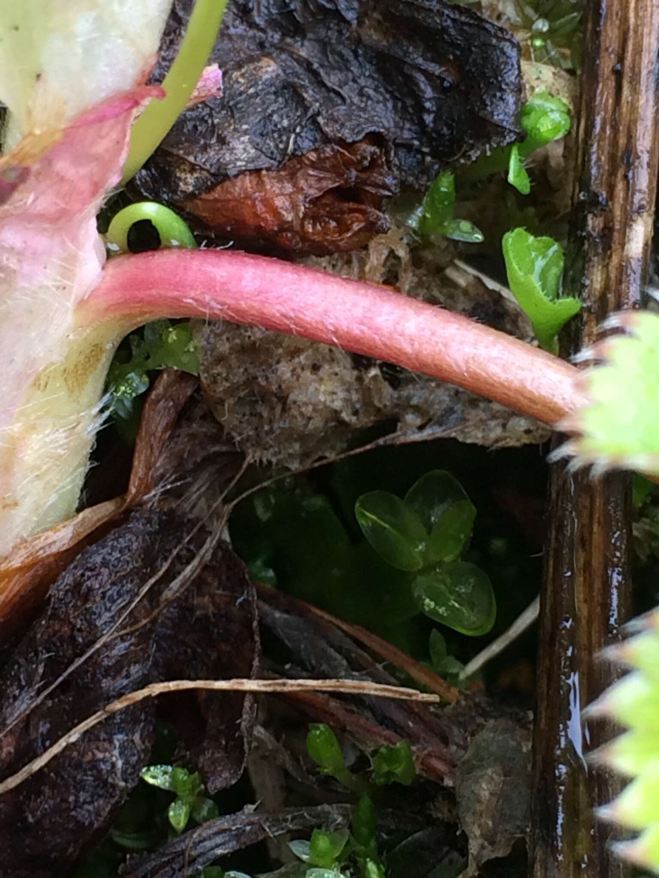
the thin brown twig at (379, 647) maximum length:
1cm
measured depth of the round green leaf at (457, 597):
6cm
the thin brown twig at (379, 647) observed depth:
6cm
